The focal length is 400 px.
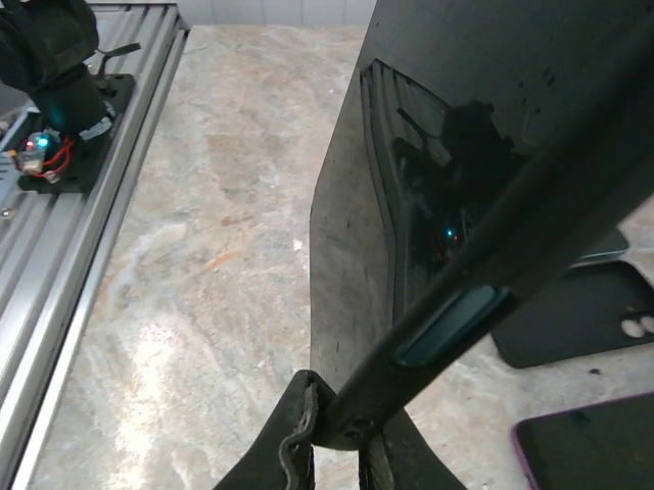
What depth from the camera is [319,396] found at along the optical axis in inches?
3.24

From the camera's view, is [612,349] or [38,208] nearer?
[612,349]

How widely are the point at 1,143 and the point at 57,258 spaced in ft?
0.64

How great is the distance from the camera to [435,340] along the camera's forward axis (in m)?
0.05

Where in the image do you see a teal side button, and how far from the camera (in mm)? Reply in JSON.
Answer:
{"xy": [450, 327], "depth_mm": 51}

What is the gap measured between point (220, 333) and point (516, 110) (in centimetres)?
29.0

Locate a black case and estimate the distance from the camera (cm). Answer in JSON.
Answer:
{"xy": [582, 317], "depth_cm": 32.0}

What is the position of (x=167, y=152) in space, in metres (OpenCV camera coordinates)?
(-0.176, -0.100, 0.429)

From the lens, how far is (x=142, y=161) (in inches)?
17.02

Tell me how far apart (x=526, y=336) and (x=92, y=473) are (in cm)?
31.7

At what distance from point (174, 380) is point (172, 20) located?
56.7 cm

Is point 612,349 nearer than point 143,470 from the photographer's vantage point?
No

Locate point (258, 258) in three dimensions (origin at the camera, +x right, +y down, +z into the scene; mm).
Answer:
(-63, 12, 349)

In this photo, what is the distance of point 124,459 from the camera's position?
0.833ft

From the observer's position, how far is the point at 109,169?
40.8cm

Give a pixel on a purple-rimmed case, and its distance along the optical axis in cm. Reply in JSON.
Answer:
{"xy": [593, 449], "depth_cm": 25.7}

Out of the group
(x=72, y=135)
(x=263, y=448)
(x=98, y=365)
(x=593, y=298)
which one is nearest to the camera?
(x=263, y=448)

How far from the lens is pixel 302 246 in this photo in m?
0.36

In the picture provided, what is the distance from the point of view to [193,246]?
0.36 m

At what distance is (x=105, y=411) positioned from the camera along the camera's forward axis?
271 mm
